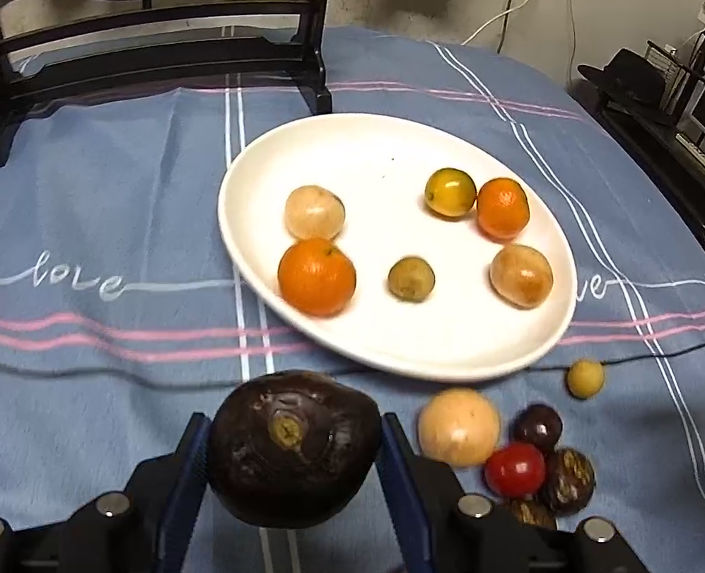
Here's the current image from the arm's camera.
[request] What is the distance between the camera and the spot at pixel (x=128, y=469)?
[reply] I'd estimate 176 millimetres.
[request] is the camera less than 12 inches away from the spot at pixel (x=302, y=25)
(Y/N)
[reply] N
